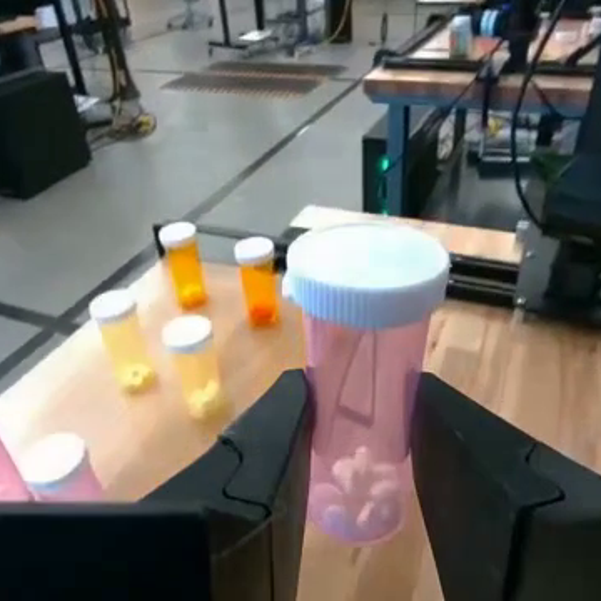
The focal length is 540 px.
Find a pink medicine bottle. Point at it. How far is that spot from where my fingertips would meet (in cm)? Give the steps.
Where the fingertips would meet: at (369, 399), depth ~ 11.0 cm
Pink medicine bottle: at (358, 393), depth ~ 9.1 cm
Ahead = object depth - fingertip depth = 9.1 - 11.0 = -1.9 cm
Right of the fingertips ~ -0.4 cm
Down from the fingertips ~ -0.4 cm
Straight-line distance = sqrt(ahead**2 + right**2 + down**2) = sqrt((-1.9)**2 + (-0.4)**2 + (-0.4)**2) = 2.0 cm
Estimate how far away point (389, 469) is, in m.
0.099
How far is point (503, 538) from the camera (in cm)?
6.4
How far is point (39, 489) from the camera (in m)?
0.223
